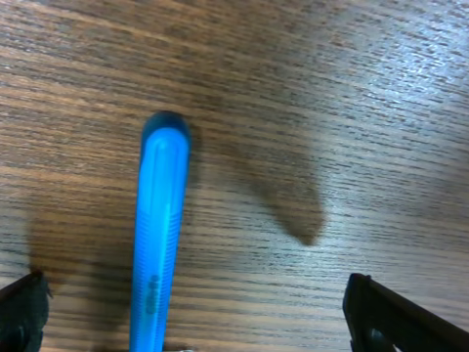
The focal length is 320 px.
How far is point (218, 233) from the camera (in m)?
0.09
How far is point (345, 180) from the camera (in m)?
0.09
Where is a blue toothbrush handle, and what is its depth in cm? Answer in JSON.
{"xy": [165, 143], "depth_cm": 6.3}
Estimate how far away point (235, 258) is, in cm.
10.0
